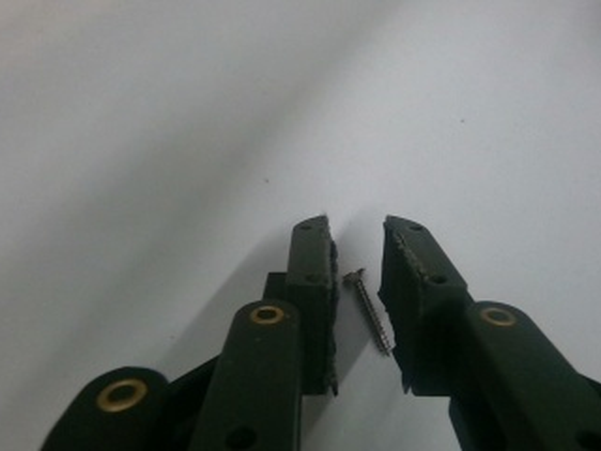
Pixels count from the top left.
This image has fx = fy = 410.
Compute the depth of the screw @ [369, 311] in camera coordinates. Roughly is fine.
116 millimeters
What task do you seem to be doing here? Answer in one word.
Grasping
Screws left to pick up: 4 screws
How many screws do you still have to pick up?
I still have 4 screws left to pick up.
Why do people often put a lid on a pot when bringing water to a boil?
A lid traps heat, so the water boils sooner.
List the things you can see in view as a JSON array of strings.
["black gripper fingers", "small metal screw", "white surface"]
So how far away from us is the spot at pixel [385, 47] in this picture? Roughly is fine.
157 millimeters
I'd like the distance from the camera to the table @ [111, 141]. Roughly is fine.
132 millimeters
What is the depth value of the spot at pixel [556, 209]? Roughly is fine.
135 millimeters
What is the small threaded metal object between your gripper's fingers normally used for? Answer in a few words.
Fastening things together
